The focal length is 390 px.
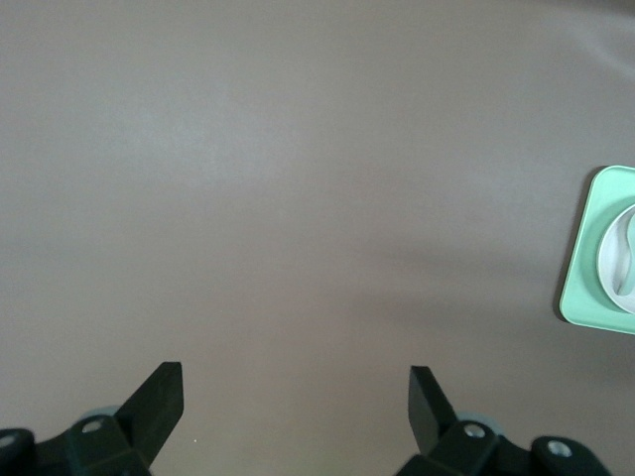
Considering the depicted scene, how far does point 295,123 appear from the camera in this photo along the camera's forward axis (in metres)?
0.61

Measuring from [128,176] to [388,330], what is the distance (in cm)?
49.8

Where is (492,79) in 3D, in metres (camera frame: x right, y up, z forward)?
(0.270, 0.256, 0.600)

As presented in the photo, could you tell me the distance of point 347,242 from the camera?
63.1cm

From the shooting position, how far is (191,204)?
62.5 centimetres

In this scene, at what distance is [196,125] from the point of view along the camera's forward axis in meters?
0.61

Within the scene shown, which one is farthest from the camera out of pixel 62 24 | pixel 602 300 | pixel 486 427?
pixel 602 300

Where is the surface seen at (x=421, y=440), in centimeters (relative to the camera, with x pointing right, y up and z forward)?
(3.5, -6.9, 13.2)

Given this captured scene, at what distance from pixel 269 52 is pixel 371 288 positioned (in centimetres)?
41.0

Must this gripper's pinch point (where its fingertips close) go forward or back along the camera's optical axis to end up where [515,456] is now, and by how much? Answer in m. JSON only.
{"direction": "back", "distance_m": 0.061}

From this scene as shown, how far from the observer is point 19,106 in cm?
60.6

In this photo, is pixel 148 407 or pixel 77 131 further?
pixel 77 131

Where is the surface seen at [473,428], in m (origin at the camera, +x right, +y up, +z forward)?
(0.043, -0.052, 0.106)

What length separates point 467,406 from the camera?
665mm

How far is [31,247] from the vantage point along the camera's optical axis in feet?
2.08

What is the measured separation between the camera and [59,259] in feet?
2.09

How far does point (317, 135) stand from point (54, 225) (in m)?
0.46

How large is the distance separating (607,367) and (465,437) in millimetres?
733

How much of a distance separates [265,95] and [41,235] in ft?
1.43

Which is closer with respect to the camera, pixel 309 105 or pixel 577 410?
pixel 309 105

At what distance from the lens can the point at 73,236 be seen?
63.1 cm

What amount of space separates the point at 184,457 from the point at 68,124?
0.60 meters

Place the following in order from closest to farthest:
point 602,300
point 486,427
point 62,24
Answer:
point 486,427
point 62,24
point 602,300

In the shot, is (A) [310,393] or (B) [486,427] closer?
(B) [486,427]

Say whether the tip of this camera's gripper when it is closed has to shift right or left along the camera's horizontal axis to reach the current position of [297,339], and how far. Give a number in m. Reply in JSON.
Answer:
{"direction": "left", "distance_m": 0.029}

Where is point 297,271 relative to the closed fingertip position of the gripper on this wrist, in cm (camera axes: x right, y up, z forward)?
(-2.8, 1.4, 47.3)

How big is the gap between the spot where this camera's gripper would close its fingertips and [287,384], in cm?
53.2
